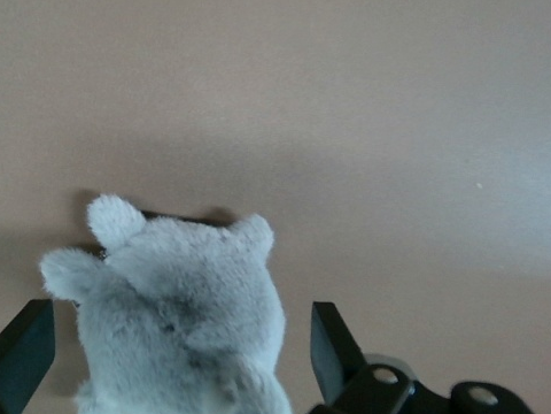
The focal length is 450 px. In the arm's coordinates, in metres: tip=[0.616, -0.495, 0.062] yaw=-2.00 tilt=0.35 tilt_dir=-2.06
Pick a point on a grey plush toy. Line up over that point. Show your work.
Grey plush toy: at (178, 315)
Going straight down, the gripper lands at: (177, 319)
Gap right in the picture: about 0.002 m
Gap up in the picture: about 0.001 m
Picture right, in the arm's axes = (cos(yaw), sin(yaw)) = (cos(-2.00), sin(-2.00)) = (-0.416, -0.909)
Picture up, in the arm's axes = (-sin(yaw), cos(yaw)) = (0.909, -0.416)
Move = gap right * picture right + gap up * picture up = 0.002 * (-0.416, -0.909) + 0.001 * (0.909, -0.416) = (0.000, -0.002) m
Goal = tip + move = (0.616, -0.495) + (0.000, -0.002) = (0.616, -0.497) m
Distance to move = sqrt(0.000^2 + (-0.002)^2) = 0.002 m
Lined up to begin with (within 0.02 m)? 0.002 < 0.02, so yes
